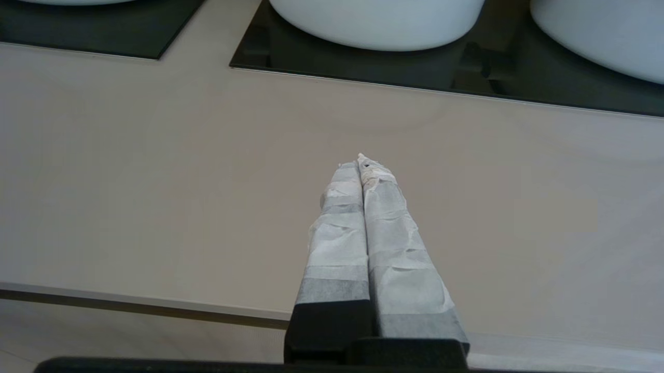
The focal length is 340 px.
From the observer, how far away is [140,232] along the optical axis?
249 millimetres

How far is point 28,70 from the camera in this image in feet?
1.166

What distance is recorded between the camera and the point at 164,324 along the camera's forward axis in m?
0.215

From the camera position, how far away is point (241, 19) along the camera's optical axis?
0.437 metres

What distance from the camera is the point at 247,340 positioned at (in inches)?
8.42

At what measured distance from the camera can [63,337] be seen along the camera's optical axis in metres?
0.211

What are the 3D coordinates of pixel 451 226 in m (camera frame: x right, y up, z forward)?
(0.093, -0.030, 0.265)

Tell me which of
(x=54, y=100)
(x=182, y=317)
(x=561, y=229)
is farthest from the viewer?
(x=54, y=100)

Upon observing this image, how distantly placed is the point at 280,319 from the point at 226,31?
0.360m

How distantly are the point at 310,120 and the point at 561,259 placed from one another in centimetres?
24.2

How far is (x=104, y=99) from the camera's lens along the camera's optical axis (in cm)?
33.4

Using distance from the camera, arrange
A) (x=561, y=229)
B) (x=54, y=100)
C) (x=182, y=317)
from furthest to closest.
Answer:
(x=54, y=100) → (x=561, y=229) → (x=182, y=317)

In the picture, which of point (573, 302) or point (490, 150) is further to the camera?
point (490, 150)

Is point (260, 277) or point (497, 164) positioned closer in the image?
point (260, 277)

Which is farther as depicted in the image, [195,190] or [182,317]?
[195,190]

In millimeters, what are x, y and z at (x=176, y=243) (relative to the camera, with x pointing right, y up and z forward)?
(-116, -41, 245)

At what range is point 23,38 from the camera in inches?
15.25

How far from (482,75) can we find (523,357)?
303 millimetres

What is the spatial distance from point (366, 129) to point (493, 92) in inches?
6.29

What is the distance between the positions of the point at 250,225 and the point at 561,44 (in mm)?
448

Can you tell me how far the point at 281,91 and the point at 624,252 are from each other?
1.102ft

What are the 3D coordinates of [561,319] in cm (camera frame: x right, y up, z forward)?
(15.5, -9.0, 22.5)

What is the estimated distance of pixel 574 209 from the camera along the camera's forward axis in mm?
281
